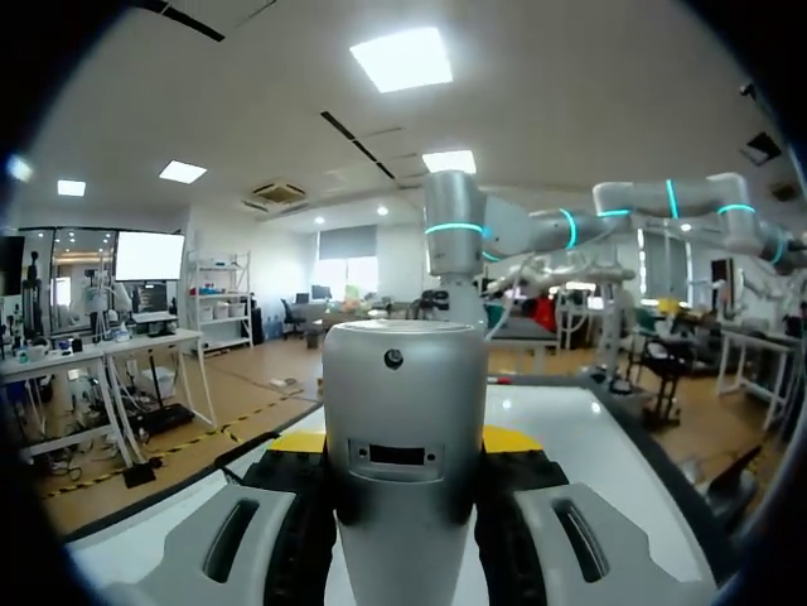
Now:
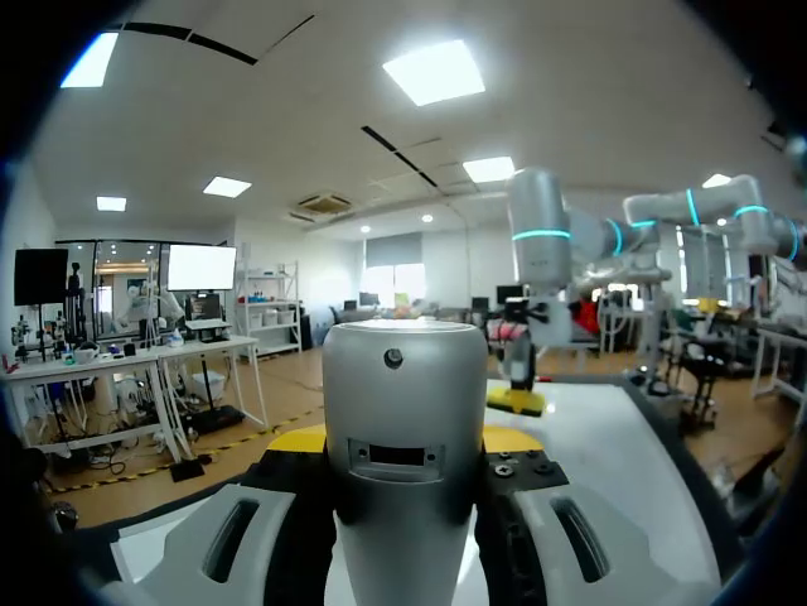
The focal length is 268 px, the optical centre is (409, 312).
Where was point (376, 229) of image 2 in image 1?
[330, 220]
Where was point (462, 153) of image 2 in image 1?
[422, 145]
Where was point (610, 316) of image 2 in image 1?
[567, 314]
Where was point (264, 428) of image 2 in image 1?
[213, 428]
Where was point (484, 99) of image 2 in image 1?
[451, 90]
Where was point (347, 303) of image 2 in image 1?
[299, 296]
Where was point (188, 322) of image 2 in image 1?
[135, 315]
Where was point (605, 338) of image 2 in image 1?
[562, 336]
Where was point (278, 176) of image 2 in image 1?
[234, 162]
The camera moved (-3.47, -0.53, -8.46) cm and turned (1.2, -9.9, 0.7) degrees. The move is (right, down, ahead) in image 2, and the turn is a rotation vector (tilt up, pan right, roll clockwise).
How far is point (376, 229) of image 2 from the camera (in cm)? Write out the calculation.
In image 1: (330, 220)
Lens distortion: small
Corrected for the turn = (330, 220) rotated by (-1.2, 9.9, -0.7) degrees = (378, 230)
Shift in x = 378 - 376 = 2 px, too small to triangulate
Estimated depth: about 540.5 cm
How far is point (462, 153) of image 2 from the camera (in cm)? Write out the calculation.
In image 1: (422, 145)
Lens distortion: too large to triangulate
Estimated depth: about 263.0 cm
